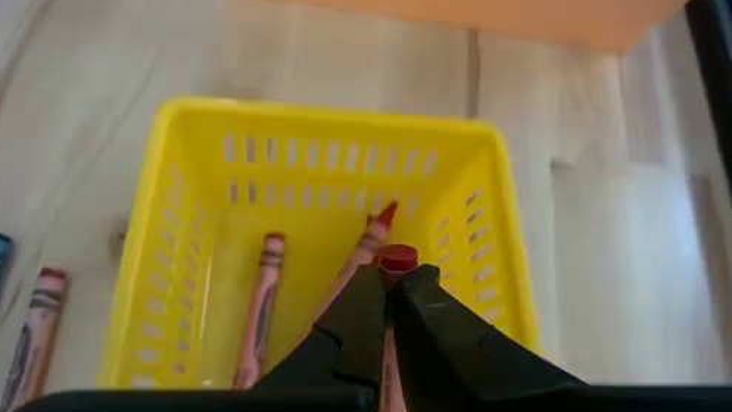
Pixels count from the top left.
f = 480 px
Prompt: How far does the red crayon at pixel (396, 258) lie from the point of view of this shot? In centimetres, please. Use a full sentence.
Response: In this image, the depth of the red crayon at pixel (396, 258) is roughly 10.4 cm.

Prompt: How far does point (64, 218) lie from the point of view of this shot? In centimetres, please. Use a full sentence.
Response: In this image, the depth of point (64, 218) is roughly 18.1 cm.

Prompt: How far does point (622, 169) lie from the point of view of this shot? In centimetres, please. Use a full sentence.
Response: In this image, the depth of point (622, 169) is roughly 24.2 cm.

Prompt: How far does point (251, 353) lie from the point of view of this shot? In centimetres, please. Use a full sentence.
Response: In this image, the depth of point (251, 353) is roughly 16.3 cm.

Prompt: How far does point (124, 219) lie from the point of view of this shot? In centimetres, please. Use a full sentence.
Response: In this image, the depth of point (124, 219) is roughly 18.5 cm.

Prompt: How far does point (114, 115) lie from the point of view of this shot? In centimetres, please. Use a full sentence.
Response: In this image, the depth of point (114, 115) is roughly 20.4 cm.

